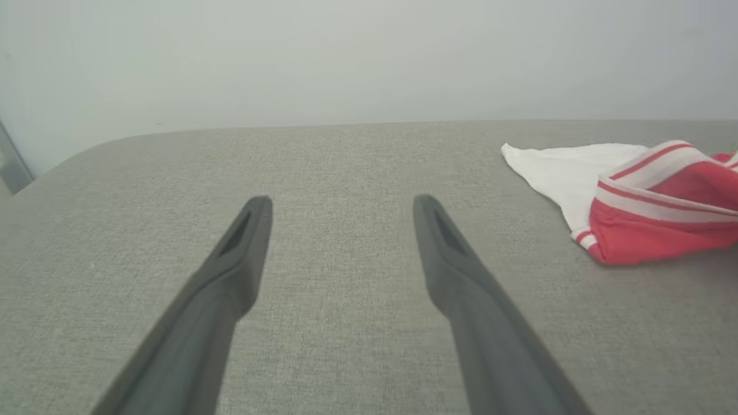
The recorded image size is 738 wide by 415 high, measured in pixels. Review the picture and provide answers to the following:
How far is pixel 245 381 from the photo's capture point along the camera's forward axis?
0.614ft

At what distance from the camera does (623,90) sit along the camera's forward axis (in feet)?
2.00

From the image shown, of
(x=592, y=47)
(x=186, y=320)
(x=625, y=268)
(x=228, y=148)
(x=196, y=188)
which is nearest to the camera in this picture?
(x=186, y=320)

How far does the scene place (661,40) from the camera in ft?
1.83

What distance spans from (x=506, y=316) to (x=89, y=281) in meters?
0.28

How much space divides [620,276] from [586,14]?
1.624ft

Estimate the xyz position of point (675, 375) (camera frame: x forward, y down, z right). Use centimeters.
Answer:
(18.4, 8.5, 15.4)

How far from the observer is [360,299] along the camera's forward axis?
222mm

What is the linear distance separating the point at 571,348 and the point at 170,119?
0.71 metres

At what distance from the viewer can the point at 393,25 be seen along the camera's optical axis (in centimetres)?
54.6

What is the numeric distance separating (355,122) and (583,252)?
0.47m

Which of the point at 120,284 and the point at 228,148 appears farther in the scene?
the point at 228,148

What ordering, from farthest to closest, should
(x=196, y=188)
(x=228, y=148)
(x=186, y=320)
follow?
(x=228, y=148) → (x=196, y=188) → (x=186, y=320)

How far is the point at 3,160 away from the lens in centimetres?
66.8

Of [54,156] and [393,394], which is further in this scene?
[54,156]

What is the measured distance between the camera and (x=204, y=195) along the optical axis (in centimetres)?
31.6

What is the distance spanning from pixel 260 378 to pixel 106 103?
2.255ft

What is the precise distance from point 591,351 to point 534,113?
537mm

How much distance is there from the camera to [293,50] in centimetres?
57.0

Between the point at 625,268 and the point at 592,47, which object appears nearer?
the point at 625,268

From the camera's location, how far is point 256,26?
21.57 inches

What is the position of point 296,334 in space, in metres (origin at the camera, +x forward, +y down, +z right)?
(0.206, 0.072, -0.042)

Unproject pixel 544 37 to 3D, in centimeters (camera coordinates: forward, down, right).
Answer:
(55.8, -27.3, 28.0)
